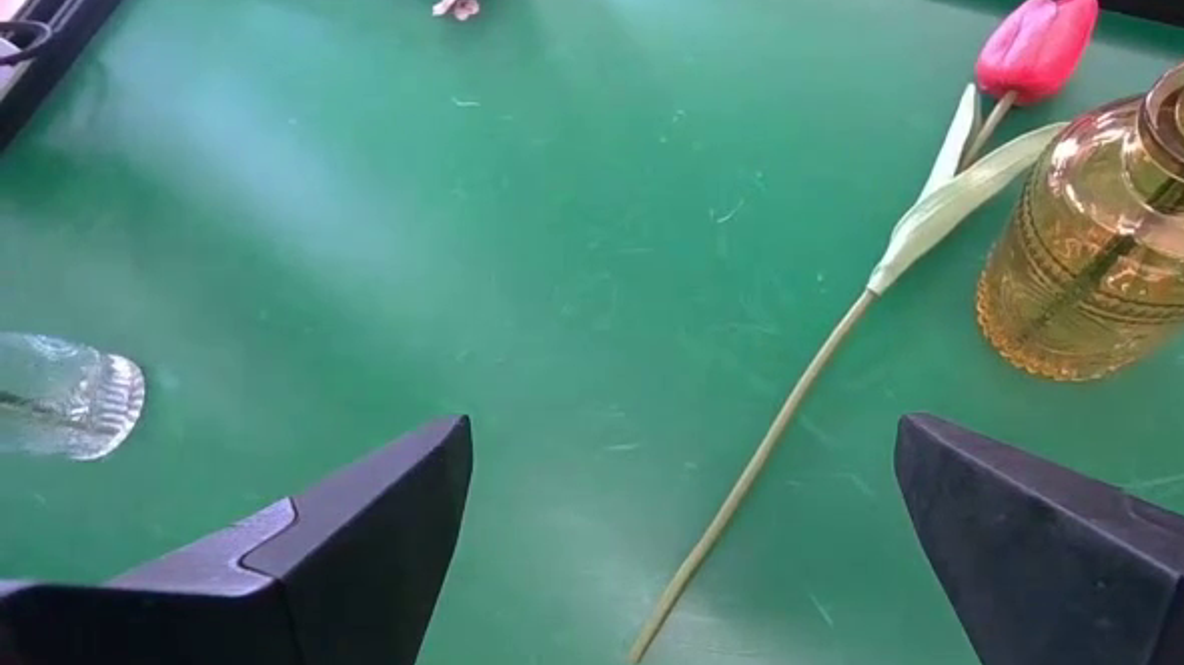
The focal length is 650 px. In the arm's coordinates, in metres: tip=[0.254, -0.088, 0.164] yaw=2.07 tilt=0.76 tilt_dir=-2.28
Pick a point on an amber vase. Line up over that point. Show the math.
Amber vase: at (1112, 235)
Going straight down, the gripper lands at: (799, 517)
Gap right in the picture ≈ 0.094 m
Gap up in the picture ≈ 0.065 m
Picture right, in the arm's axes = (cos(yaw), sin(yaw)) = (cos(2.07), sin(2.07)) = (-0.479, 0.878)
Picture up, in the arm's axes = (-sin(yaw), cos(yaw)) = (-0.878, -0.479)
Move = gap right × picture right + gap up × picture up = 0.094 × (-0.479, 0.878) + 0.065 × (-0.878, -0.479) = (-0.102, 0.051) m
Target = tip + move = (0.254, -0.088) + (-0.102, 0.051) = (0.152, -0.037) m
Length of the move = √((-0.102)² + 0.051²) = 0.114 m
Lined up already (within 0.02 m)? 0.114 ≥ 0.02, so no
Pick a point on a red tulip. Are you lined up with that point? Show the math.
Red tulip: at (1034, 41)
Going straight down, the gripper lands at: (799, 517)
Gap right in the picture ≈ 0.110 m
Gap up in the picture ≈ 0.183 m
Picture right, in the arm's axes = (cos(yaw), sin(yaw)) = (cos(2.07), sin(2.07)) = (-0.479, 0.878)
Picture up, in the arm's axes = (-sin(yaw), cos(yaw)) = (-0.878, -0.479)
Move = gap right × picture right + gap up × picture up = 0.110 × (-0.479, 0.878) + 0.183 × (-0.878, -0.479) = (-0.213, 0.009) m
Target = tip + move = (0.254, -0.088) + (-0.213, 0.009) = (0.041, -0.079) m
Length of the move = √((-0.213)² + 0.009²) = 0.213 m
Lined up (within 0.02 m)? 0.213 ≥ 0.02, so no
